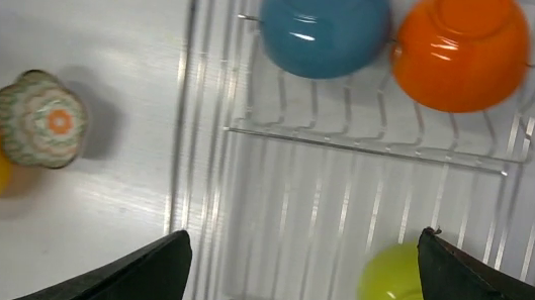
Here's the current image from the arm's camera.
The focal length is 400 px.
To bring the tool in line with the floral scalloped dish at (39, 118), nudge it left.
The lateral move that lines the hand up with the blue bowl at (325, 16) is 1.0 cm right.
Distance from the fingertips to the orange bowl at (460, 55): 22.2 cm.
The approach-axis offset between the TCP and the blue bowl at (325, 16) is 21.1 cm.
